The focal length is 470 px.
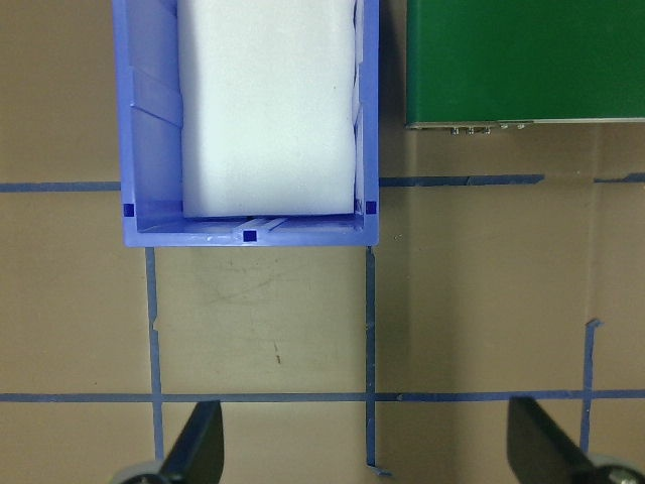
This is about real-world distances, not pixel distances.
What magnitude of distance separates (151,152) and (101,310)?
0.22m

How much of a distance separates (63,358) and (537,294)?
529mm

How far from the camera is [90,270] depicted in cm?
51.4

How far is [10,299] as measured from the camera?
52.1 cm

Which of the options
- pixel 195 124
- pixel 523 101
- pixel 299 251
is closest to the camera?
pixel 523 101

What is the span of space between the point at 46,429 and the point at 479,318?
1.668 feet

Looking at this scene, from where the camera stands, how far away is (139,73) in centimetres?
36.6

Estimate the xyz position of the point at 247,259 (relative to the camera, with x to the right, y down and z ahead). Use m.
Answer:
(-0.086, 0.019, 0.506)

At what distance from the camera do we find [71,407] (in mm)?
534

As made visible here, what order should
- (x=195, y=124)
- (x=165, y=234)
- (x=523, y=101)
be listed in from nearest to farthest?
(x=165, y=234), (x=523, y=101), (x=195, y=124)

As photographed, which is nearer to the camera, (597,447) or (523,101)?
(523,101)

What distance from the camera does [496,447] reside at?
52.1 centimetres

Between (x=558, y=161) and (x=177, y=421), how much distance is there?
19.80 inches

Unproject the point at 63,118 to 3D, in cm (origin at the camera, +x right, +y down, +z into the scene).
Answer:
(-27.9, -13.2, 49.5)

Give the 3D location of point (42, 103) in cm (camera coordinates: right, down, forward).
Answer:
(-30.1, -14.8, 49.3)

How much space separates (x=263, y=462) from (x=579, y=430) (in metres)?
0.36

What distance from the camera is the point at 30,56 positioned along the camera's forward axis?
488 mm

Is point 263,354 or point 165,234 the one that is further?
point 263,354

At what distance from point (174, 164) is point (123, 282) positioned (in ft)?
0.53

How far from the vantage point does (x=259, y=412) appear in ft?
1.73

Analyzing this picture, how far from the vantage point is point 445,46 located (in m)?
0.40

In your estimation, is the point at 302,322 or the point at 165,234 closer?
the point at 165,234

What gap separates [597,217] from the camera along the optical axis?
19.19 inches
